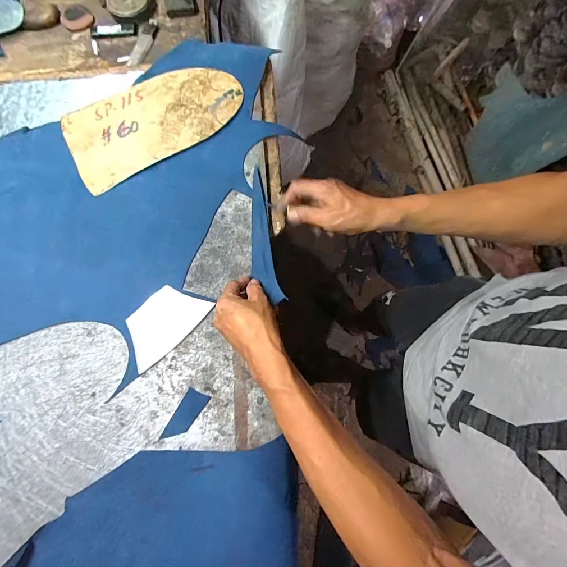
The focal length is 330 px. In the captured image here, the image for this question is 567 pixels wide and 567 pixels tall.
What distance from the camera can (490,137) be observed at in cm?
139.6

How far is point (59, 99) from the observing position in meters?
0.538

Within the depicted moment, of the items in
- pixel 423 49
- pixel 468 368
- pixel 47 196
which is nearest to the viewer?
pixel 468 368

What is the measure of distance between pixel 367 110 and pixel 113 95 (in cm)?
138.3

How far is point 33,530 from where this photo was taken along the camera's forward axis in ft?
1.295

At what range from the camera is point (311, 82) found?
1242mm

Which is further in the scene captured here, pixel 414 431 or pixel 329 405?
pixel 329 405

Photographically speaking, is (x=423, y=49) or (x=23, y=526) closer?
(x=23, y=526)

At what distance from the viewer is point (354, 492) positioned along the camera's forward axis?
0.891 ft

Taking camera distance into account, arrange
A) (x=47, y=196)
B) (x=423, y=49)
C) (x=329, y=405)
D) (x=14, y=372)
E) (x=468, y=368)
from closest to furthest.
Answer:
(x=468, y=368), (x=14, y=372), (x=47, y=196), (x=329, y=405), (x=423, y=49)

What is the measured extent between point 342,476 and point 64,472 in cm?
36.1

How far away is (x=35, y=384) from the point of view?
437 mm

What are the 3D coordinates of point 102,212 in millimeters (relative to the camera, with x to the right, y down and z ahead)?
(-273, -107, 491)

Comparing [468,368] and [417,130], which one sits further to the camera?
[417,130]

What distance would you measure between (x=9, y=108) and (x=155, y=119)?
24.7cm

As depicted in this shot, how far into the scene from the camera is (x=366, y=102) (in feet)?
5.213

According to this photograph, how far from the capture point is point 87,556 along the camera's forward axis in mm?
391

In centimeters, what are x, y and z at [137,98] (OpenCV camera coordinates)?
(-23.3, -29.5, 52.0)

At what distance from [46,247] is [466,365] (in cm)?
58.8

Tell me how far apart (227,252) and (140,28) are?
459 mm

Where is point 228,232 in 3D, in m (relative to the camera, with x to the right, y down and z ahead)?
(-0.083, -0.077, 0.486)

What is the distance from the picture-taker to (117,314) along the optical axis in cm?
45.5

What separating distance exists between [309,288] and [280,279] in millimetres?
127
